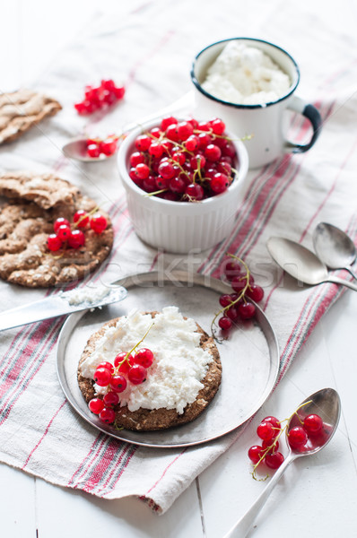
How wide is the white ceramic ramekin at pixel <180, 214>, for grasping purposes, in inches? approximately 3.4 in
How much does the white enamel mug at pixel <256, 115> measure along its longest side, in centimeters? approximately 10.6 cm
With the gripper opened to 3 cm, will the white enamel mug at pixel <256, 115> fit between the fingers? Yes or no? no
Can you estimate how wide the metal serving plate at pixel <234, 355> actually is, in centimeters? approximately 13.4 cm
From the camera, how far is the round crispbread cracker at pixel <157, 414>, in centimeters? approximately 46.3 cm
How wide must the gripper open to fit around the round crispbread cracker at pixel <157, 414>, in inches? approximately 3.1 in
